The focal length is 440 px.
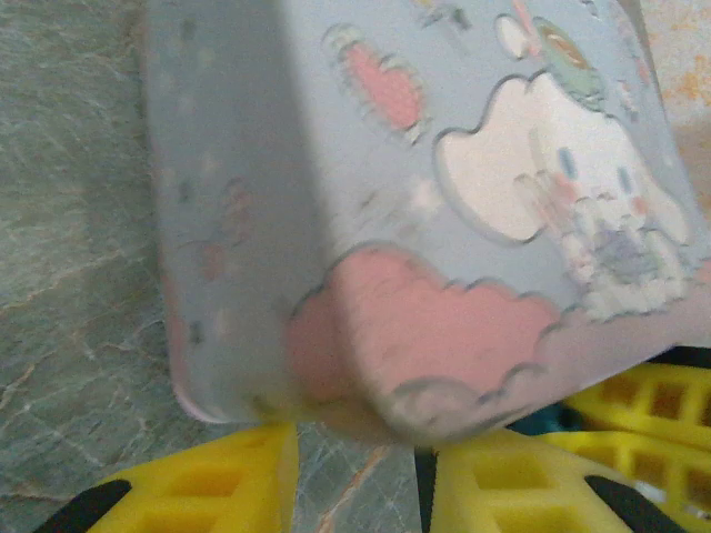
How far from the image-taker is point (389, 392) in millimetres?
62

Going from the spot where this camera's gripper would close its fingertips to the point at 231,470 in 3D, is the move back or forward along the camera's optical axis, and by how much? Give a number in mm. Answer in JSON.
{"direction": "back", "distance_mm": 22}

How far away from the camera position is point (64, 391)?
10.4cm

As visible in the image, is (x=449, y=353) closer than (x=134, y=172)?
Yes

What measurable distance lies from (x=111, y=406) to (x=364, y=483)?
0.09 metres

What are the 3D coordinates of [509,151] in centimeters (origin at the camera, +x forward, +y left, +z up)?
(9.1, -3.3, 2.4)

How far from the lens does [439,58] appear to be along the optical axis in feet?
0.29

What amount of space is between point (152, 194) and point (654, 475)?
0.490 feet

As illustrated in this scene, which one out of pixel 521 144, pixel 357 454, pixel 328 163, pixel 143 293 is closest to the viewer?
pixel 328 163

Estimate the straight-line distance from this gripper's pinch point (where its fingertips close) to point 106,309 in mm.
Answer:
71

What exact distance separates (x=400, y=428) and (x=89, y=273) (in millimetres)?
91

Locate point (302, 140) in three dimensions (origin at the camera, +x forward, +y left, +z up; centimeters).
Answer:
(6.8, 0.7, 2.0)

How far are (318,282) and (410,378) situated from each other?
0.02 metres

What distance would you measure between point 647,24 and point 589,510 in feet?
2.20

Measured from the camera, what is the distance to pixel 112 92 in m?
0.12

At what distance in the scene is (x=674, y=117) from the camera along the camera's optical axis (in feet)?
1.74

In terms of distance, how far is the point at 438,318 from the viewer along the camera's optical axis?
0.227ft

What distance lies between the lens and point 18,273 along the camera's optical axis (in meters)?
0.10

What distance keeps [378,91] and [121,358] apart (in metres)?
0.09

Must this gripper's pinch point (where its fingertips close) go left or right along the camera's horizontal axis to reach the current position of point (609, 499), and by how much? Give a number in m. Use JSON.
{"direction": "right", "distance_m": 0.033}

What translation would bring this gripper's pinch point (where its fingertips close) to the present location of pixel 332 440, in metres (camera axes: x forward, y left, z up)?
(0.057, 0.007, -0.025)

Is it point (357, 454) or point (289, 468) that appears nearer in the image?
point (289, 468)

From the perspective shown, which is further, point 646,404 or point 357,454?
point 357,454

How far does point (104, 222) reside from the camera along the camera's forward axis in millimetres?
115

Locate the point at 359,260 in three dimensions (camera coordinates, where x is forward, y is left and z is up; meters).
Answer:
(0.065, -0.001, 0.001)

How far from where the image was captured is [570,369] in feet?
0.27

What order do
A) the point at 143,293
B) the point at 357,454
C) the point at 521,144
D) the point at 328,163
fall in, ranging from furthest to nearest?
the point at 357,454
the point at 143,293
the point at 521,144
the point at 328,163
